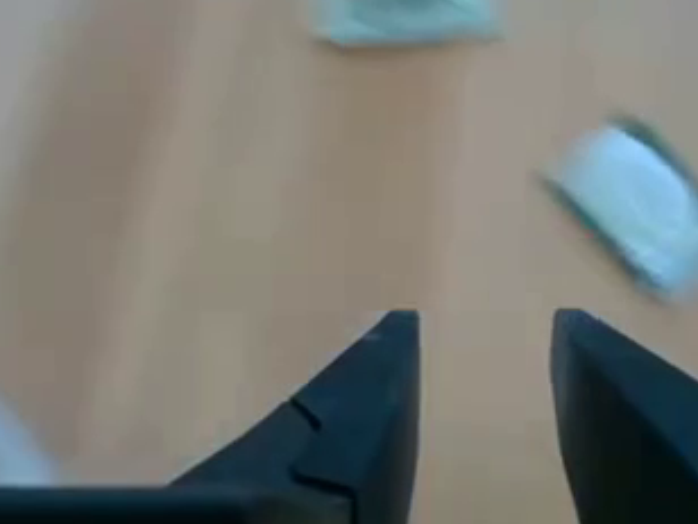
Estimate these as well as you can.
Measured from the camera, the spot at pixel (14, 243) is 24.9 centimeters away.
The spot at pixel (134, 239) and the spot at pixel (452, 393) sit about 11.3 centimeters from each other.
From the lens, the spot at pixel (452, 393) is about 21.7 centimeters away.
